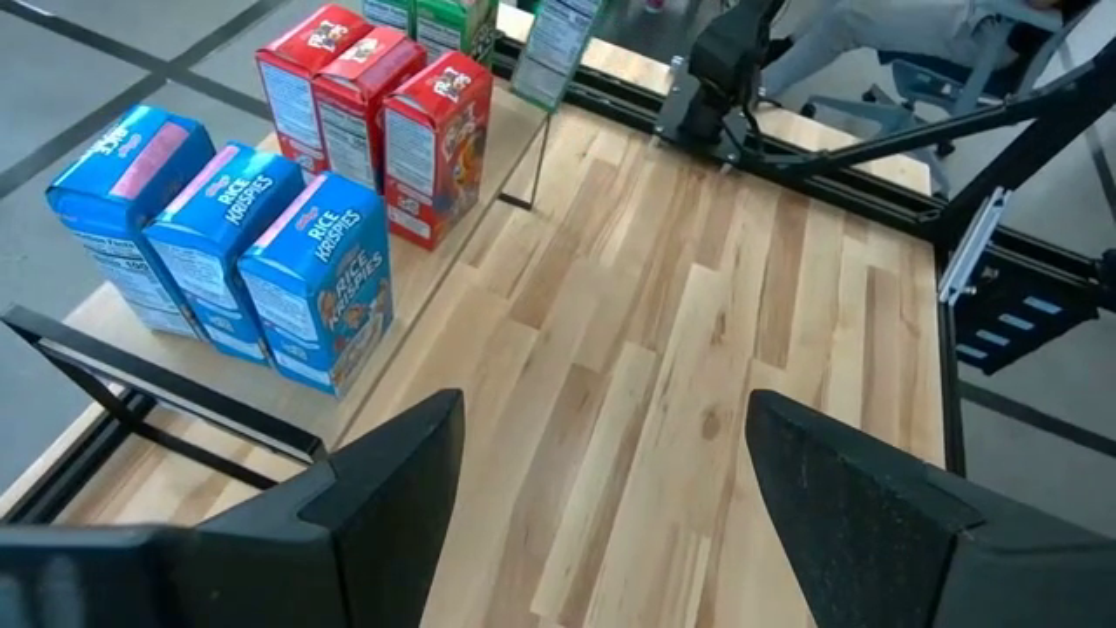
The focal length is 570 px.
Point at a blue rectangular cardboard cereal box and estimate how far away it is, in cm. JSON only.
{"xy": [246, 185], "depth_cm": 28.8}
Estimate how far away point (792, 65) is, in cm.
217.5
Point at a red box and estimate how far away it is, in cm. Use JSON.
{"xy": [436, 110], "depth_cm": 34.5}
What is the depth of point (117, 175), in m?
0.278
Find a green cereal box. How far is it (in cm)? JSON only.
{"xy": [459, 32], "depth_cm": 43.0}
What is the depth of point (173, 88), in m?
1.835
